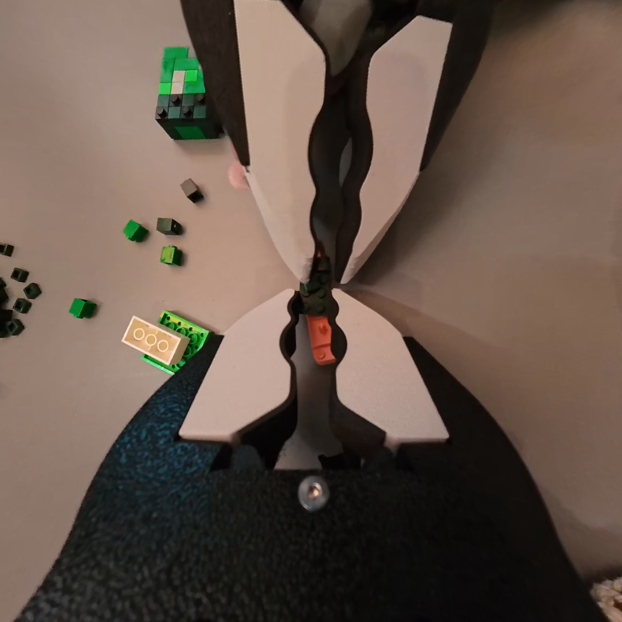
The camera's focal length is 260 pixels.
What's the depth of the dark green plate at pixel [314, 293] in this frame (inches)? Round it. 6 inches
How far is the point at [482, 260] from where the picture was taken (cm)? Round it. 14 centimetres
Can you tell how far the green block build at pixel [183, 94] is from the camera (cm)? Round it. 16 centimetres
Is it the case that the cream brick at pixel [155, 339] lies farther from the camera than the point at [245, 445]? Yes
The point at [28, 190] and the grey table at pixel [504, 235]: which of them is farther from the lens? The point at [28, 190]
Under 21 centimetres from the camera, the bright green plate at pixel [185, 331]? Yes
